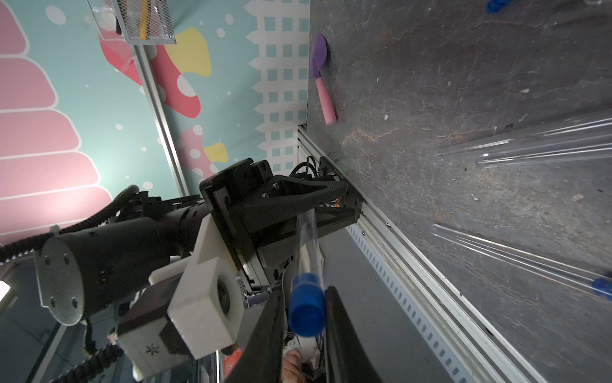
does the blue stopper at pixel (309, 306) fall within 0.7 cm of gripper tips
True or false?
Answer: False.
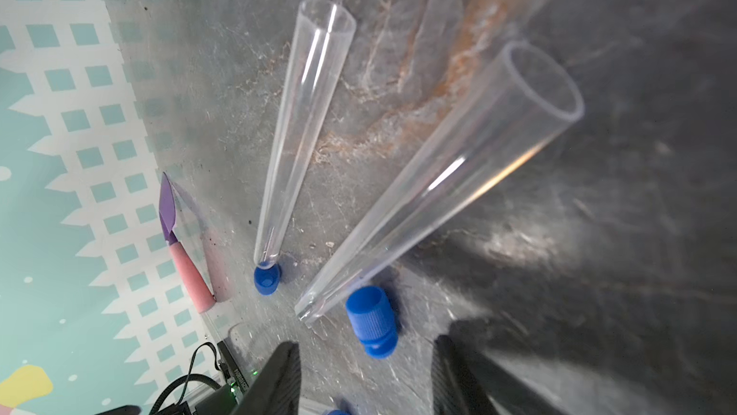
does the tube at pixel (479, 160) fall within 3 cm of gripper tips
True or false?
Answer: False.
